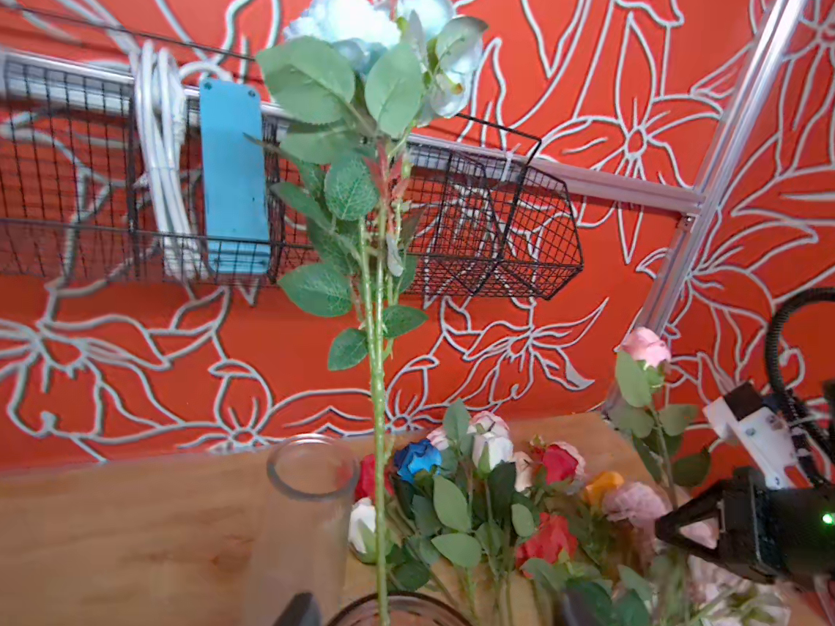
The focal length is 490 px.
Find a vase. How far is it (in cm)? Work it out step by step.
Position in the image: (300, 537)
Endpoints: (252, 548), (345, 561)
Size in the image = √((345 − 252)² + (561 − 548)²) = 94 px
Real size ≈ 7.3 cm
Distance = focal length × real size ÷ size in the image = 490 × 7.3 ÷ 94 = 38.1 cm
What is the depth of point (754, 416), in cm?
40.9
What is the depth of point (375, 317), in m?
0.266
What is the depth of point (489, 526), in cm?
58.3
